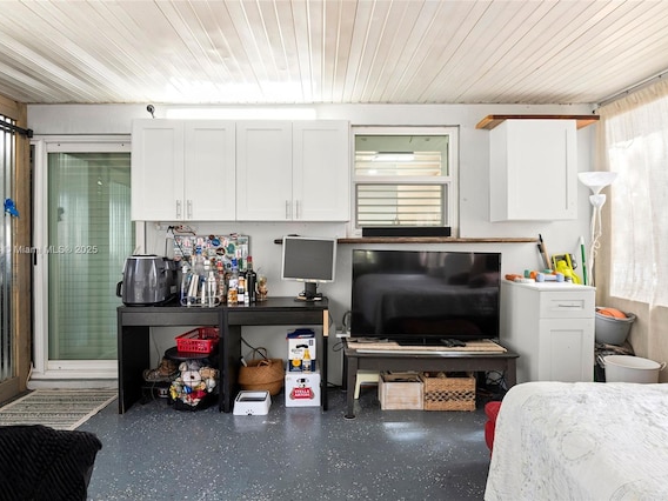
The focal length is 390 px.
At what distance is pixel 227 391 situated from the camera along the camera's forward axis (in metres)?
2.83

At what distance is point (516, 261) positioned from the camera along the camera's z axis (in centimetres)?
347

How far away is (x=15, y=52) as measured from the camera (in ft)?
7.73

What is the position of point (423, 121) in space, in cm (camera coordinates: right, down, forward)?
(78, -112, 340)

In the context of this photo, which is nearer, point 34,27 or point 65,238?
point 34,27

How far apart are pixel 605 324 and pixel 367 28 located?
2.81 meters

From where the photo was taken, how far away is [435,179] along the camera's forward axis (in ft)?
11.3

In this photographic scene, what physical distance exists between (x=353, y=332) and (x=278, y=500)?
4.54ft

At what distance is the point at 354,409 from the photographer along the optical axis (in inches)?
113

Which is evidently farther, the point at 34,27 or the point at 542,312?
the point at 542,312

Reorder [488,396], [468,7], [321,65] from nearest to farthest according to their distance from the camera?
[468,7], [321,65], [488,396]

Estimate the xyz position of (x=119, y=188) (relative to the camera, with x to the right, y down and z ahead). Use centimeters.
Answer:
(-188, -54, 336)

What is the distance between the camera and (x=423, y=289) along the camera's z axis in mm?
3085

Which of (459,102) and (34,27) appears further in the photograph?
(459,102)

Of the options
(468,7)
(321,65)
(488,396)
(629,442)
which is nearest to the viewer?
(629,442)

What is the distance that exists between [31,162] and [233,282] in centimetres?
210

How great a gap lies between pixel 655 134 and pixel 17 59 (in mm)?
4379

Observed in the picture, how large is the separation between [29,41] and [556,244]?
413cm

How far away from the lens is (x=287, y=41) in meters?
2.29

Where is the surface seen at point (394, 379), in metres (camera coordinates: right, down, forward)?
(0.47, 1.01, 3.05)

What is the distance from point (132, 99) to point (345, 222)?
2060 mm

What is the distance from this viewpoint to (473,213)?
3426 millimetres

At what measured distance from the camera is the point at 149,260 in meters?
2.85
